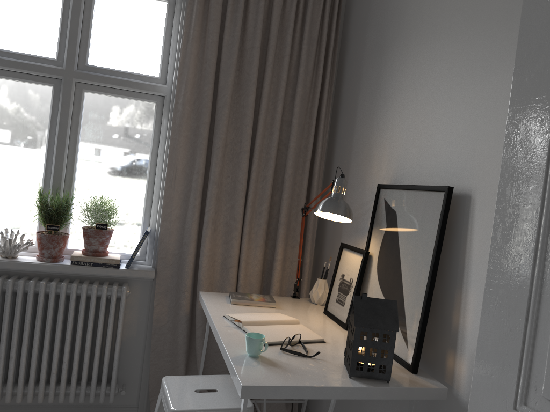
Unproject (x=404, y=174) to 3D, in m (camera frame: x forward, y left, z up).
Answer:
(1.91, -0.52, 0.12)

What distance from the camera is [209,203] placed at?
7.99 ft

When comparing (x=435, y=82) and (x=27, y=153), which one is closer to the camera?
(x=435, y=82)

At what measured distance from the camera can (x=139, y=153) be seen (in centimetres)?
261

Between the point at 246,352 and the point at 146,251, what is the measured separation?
1.25 metres

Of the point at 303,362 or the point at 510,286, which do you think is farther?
the point at 303,362

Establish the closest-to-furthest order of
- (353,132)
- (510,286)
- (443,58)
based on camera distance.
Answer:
(510,286)
(443,58)
(353,132)

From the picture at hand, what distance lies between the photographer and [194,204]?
2.44 metres

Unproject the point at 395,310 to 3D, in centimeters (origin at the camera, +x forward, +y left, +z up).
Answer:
(145, -37, -32)

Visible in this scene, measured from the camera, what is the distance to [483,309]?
117cm

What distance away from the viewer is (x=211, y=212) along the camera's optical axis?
2.44m

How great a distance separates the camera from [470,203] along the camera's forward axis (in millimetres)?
1498

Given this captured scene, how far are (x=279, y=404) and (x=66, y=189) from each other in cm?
159

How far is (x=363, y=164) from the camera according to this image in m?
2.28

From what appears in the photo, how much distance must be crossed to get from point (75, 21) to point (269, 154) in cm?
121

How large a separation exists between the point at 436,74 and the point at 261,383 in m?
1.25

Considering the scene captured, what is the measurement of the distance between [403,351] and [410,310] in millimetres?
139

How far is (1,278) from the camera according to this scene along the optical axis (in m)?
2.27

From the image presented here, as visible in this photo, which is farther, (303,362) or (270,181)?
(270,181)

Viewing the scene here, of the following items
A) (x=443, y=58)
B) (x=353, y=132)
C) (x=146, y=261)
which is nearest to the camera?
(x=443, y=58)

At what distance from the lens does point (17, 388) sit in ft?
7.51

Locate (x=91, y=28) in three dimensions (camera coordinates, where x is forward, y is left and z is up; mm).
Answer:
(2497, 962, 922)

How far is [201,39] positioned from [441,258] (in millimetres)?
1646
